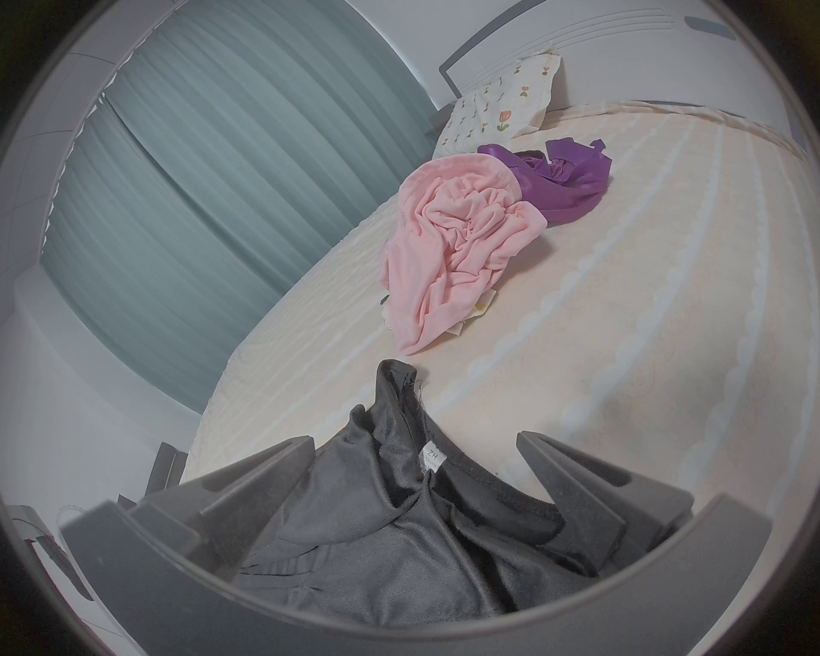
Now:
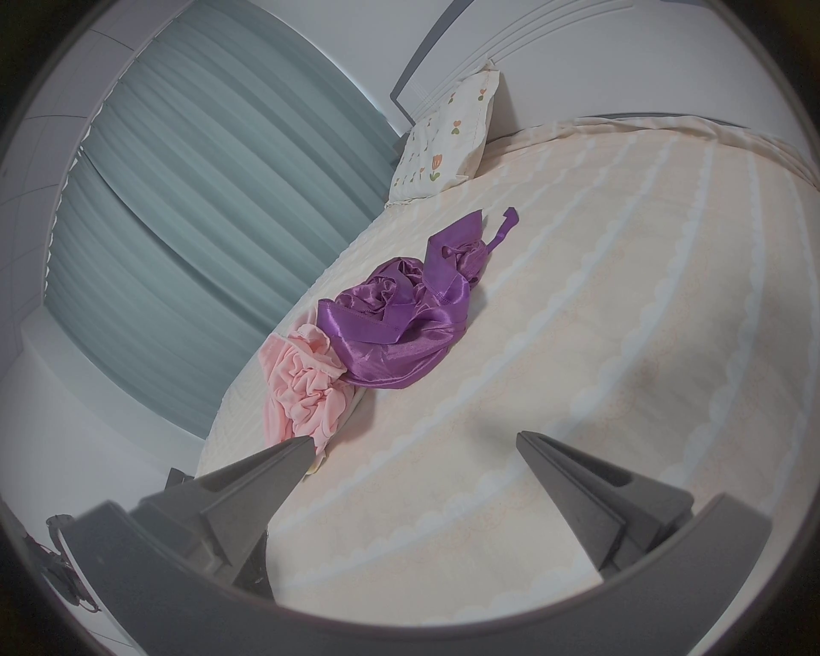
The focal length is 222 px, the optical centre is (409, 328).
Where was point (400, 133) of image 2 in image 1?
[439, 107]
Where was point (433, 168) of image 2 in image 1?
[501, 121]
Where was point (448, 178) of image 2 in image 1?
[520, 127]
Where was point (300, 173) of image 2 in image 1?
[337, 131]
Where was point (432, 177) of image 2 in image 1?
[500, 128]
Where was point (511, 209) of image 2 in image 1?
[598, 141]
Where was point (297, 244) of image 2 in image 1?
[326, 201]
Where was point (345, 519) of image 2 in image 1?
[581, 328]
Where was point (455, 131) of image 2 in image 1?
[523, 94]
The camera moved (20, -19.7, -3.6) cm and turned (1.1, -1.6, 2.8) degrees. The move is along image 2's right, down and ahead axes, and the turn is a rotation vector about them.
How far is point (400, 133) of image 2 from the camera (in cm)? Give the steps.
Match in image 1: (439, 107)
Lens distortion: too large to triangulate
Depth by eye ≈ 109.4 cm
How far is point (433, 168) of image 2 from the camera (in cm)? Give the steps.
Match in image 1: (501, 121)
Lens distortion: too large to triangulate
Depth by eye ≈ 54.1 cm
